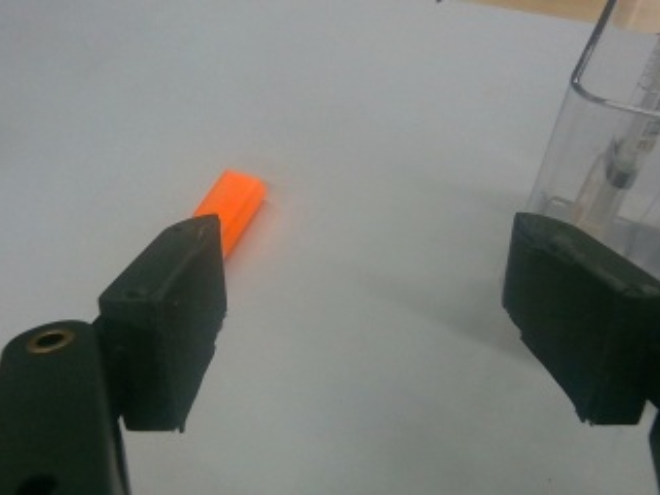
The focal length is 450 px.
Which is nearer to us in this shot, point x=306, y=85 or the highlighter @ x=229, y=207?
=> the highlighter @ x=229, y=207
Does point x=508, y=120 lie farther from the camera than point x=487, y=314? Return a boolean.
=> true
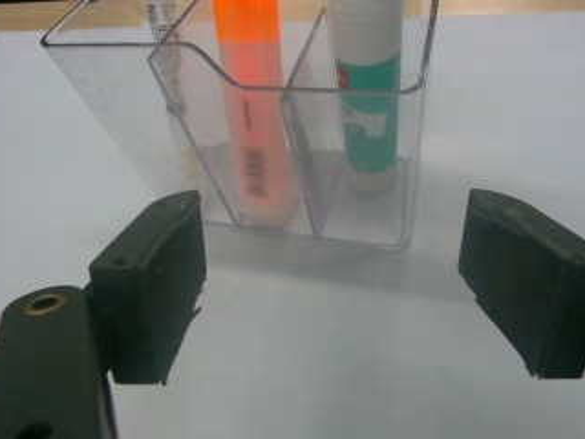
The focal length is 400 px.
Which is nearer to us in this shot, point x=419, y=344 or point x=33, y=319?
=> point x=33, y=319
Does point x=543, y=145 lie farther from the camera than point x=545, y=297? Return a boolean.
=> true
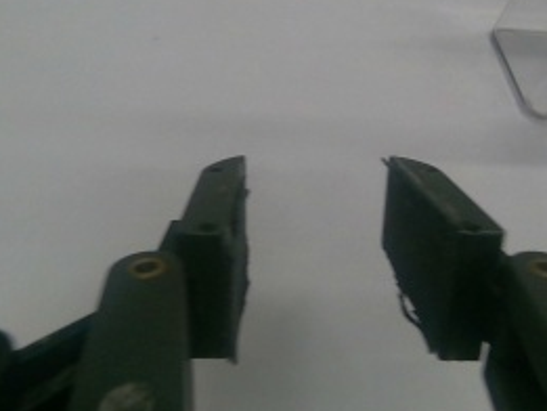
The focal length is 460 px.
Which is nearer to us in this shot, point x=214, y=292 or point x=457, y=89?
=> point x=214, y=292
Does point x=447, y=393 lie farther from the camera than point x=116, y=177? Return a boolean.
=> false
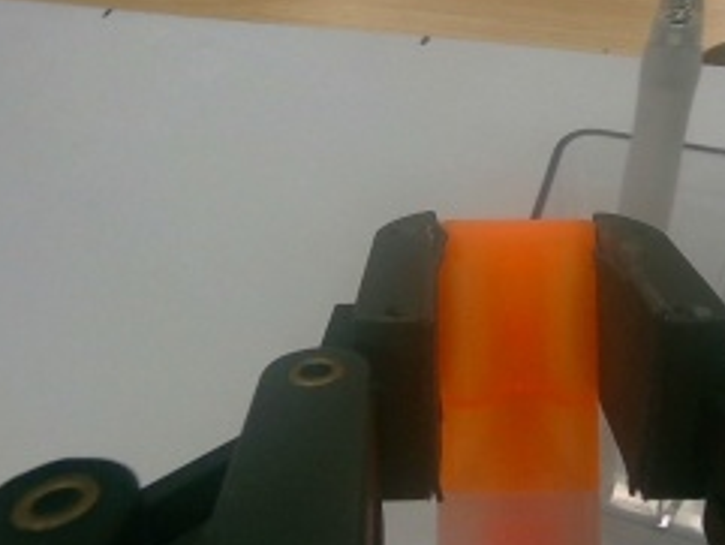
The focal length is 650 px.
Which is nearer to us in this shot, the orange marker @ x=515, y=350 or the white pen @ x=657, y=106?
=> the orange marker
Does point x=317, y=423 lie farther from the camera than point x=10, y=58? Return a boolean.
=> false
